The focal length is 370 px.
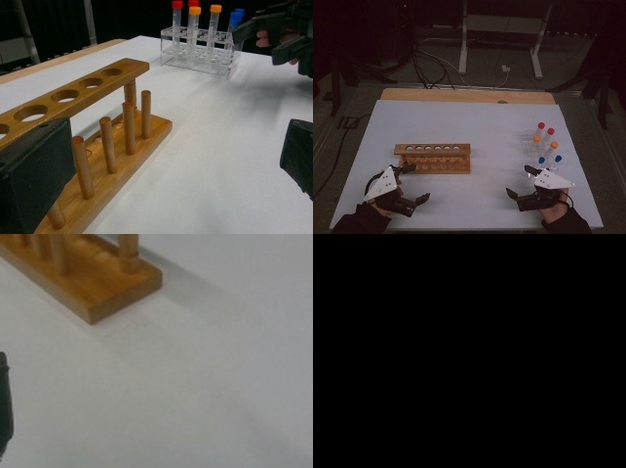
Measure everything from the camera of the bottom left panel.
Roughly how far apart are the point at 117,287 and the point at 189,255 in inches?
3.74

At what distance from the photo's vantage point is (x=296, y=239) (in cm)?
34.5

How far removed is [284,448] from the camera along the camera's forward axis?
0.592 ft

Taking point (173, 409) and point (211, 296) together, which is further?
point (211, 296)

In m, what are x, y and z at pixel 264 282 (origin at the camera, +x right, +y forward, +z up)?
(0.084, 0.290, 0.053)

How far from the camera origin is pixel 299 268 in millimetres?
305

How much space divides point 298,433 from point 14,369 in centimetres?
15.9

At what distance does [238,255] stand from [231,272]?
3.1 cm

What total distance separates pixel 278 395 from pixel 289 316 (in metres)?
0.075

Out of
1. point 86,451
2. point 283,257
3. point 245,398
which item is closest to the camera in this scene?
point 86,451

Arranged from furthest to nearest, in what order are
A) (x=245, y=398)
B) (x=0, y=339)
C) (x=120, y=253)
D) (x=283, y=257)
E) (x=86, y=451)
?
(x=283, y=257)
(x=120, y=253)
(x=0, y=339)
(x=245, y=398)
(x=86, y=451)

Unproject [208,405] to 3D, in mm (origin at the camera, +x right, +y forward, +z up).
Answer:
(27, 199, -29)

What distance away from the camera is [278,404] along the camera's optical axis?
20.1 centimetres

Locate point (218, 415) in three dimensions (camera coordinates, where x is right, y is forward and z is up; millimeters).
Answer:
(32, 194, -34)

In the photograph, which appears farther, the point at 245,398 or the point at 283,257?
the point at 283,257

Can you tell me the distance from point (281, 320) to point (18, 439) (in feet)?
0.597

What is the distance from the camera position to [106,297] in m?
0.246

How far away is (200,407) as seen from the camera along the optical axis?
7.81 inches

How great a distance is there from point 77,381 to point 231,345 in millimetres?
97

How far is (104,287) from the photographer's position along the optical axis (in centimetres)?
25.4

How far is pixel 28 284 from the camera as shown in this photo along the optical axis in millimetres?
282

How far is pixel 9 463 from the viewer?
0.172m

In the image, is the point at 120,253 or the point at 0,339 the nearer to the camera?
the point at 0,339
